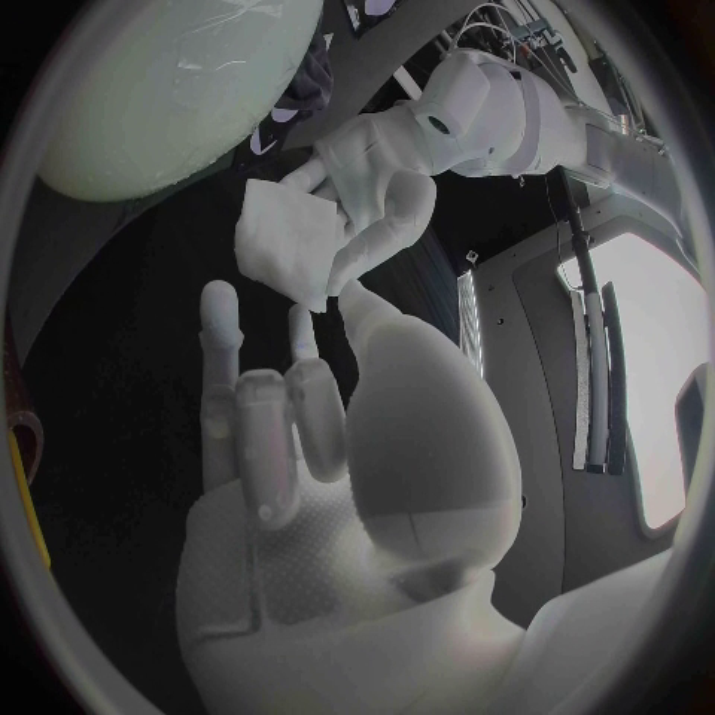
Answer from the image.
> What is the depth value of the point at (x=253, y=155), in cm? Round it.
about 26 cm
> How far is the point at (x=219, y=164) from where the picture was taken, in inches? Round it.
about 9 in
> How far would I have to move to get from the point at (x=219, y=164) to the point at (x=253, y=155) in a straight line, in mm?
about 68 mm
